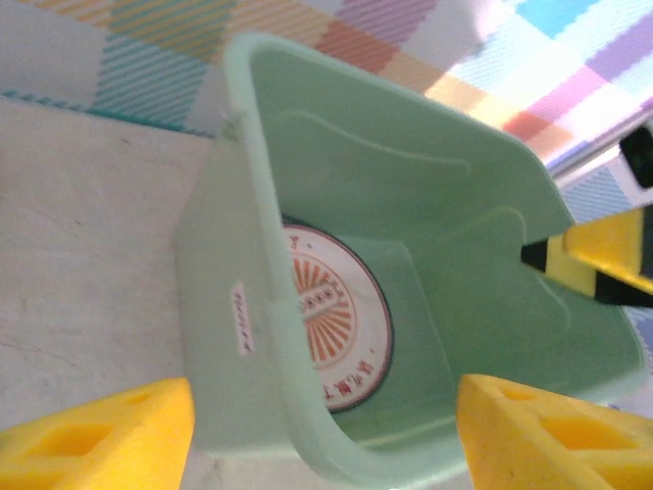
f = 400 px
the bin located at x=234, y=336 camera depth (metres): 0.223
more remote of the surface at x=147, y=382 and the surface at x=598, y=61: surface at x=598, y=61
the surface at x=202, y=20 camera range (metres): 0.339
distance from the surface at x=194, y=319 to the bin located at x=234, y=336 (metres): 0.082
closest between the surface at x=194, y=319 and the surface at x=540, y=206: surface at x=194, y=319
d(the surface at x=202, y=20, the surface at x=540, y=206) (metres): 0.368
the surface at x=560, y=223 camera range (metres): 0.395
